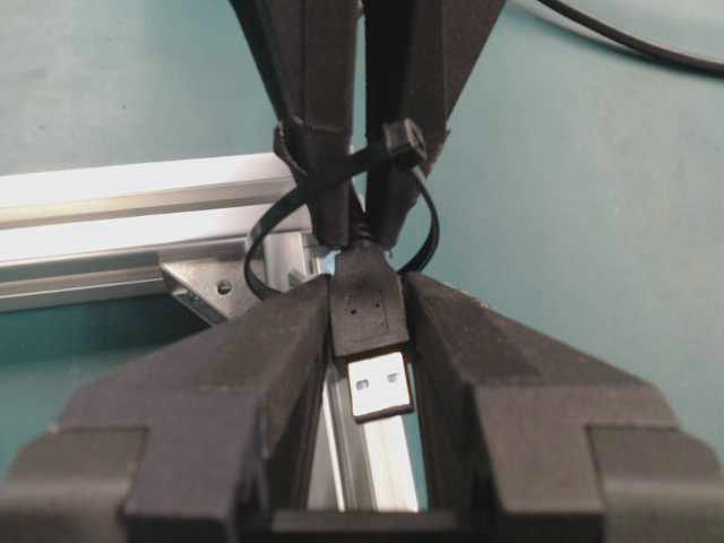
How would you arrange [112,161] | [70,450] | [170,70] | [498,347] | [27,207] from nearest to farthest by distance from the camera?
1. [70,450]
2. [498,347]
3. [27,207]
4. [112,161]
5. [170,70]

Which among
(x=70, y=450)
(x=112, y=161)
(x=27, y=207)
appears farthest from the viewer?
(x=112, y=161)

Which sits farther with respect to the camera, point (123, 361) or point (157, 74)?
point (157, 74)

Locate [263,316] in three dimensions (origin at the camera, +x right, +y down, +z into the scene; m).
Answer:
(-0.015, 0.009, 0.129)

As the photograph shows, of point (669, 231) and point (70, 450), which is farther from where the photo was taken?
point (669, 231)

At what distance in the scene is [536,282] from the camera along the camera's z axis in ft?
0.77

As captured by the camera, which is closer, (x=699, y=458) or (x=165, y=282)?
(x=699, y=458)

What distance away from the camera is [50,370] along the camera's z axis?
21.2cm

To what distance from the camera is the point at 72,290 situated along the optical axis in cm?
21.2

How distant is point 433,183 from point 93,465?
0.18m

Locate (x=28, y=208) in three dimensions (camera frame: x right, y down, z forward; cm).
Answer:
(-8.8, -1.6, 19.7)

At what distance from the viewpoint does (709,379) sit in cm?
22.3

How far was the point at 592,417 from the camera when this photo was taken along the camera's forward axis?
0.09 metres

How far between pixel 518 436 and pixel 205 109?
204 millimetres

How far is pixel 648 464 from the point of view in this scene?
0.09 m

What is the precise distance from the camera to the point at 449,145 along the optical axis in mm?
261

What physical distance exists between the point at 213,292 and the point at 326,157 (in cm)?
7.5

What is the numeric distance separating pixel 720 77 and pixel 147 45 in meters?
0.23

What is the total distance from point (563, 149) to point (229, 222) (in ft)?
0.43

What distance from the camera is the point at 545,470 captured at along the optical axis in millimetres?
84

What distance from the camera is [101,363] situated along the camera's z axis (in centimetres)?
21.4

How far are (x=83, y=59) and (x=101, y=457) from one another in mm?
219

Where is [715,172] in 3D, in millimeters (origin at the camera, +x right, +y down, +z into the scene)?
(134, -35, 262)
